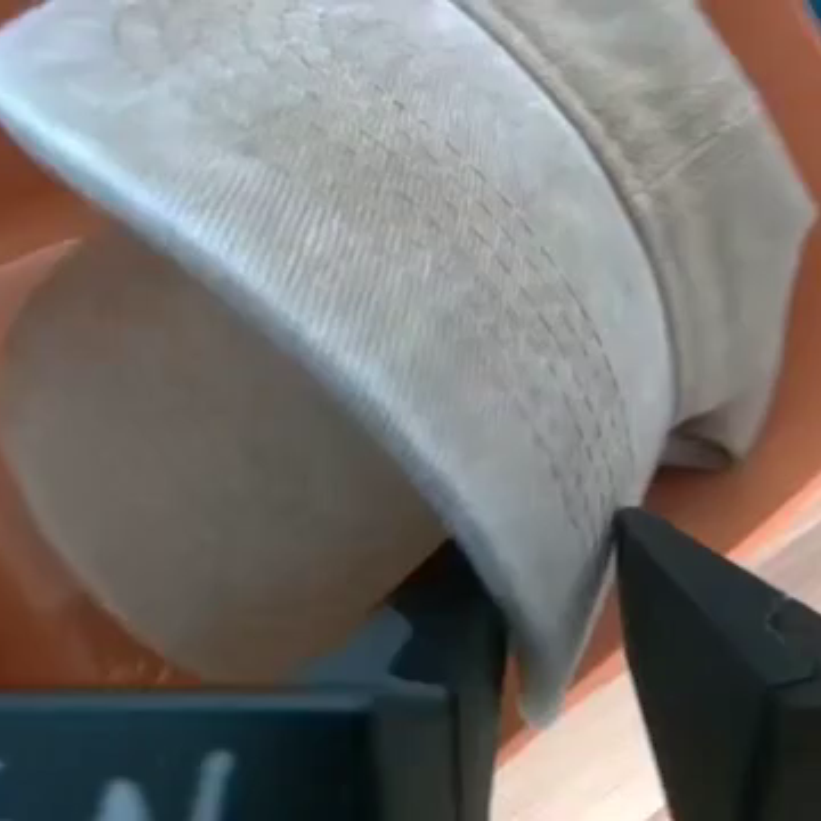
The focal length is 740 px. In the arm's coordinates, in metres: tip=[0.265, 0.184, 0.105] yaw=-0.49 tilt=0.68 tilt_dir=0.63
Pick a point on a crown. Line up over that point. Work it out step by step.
Crown: pixel (185, 482)
Where the gripper would land: (566, 546)
Error right in the picture ≈ -0.055 m
Error up in the picture ≈ 0.012 m
Picture right, in the arm's axes = (cos(yaw), sin(yaw)) = (cos(-0.49), sin(-0.49)) = (0.882, -0.471)
Picture up, in the arm's axes = (-sin(yaw), cos(yaw)) = (0.471, 0.882)
Move = error right * picture right + error up * picture up = -0.055 * (0.882, -0.471) + 0.012 * (0.471, 0.882) = (-0.043, 0.036) m
New position = tip + move = (0.265, 0.184) + (-0.043, 0.036) = (0.222, 0.220) m
Distance to move = sqrt((-0.043)^2 + 0.036^2) = 0.056 m
Lined up already (within 0.02 m)? 0.056 >= 0.02, so no
